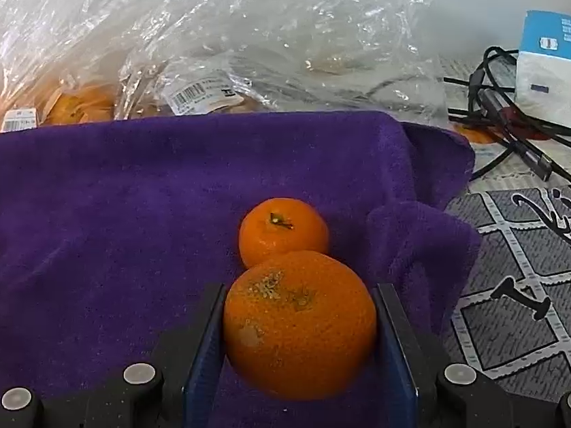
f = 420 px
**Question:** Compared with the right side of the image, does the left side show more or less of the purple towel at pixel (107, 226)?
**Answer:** more

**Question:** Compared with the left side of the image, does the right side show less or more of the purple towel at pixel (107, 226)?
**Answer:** less

